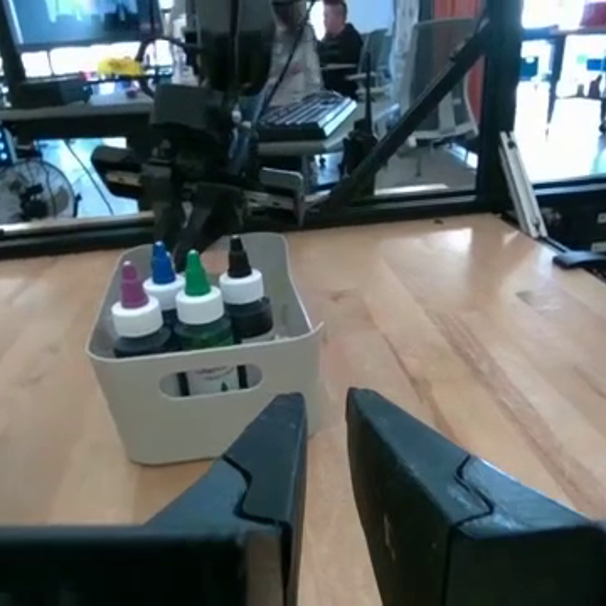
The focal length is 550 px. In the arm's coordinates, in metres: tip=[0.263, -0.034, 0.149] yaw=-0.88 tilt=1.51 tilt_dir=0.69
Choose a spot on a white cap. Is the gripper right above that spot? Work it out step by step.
White cap: pixel (241, 288)
Where the gripper would land: below the image
Gap right in the image: about -0.032 m
Gap up in the image: about 0.221 m
Image right, in the arm's axes = (cos(yaw), sin(yaw)) = (cos(-0.88), sin(-0.88)) = (0.637, -0.771)
Image up, in the arm's axes = (-sin(yaw), cos(yaw)) = (0.771, 0.637)
Move = gap right * image right + gap up * image up = -0.032 * (0.637, -0.771) + 0.221 * (0.771, 0.637) = (0.150, 0.165) m
Goal = tip + move = (0.263, -0.034) + (0.150, 0.165) = (0.413, 0.131) m
Distance to move = sqrt(0.150^2 + 0.165^2) = 0.223 m
Lined up (within 0.02 m)? 0.223 >= 0.02, so no
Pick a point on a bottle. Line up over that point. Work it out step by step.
Bottle: pixel (204, 329)
Where the gripper would land: below the image
Gap right in the image: about -0.053 m
Gap up in the image: about 0.196 m
Image right, in the arm's axes = (cos(yaw), sin(yaw)) = (cos(-0.88), sin(-0.88)) = (0.637, -0.771)
Image up, in the arm's axes = (-sin(yaw), cos(yaw)) = (0.771, 0.637)
Move = gap right * image right + gap up * image up = -0.053 * (0.637, -0.771) + 0.196 * (0.771, 0.637) = (0.117, 0.166) m
Goal = tip + move = (0.263, -0.034) + (0.117, 0.166) = (0.380, 0.132) m
Distance to move = sqrt(0.117^2 + 0.166^2) = 0.203 m
Lined up before moving (within 0.02 m)? 0.203 >= 0.02, so no
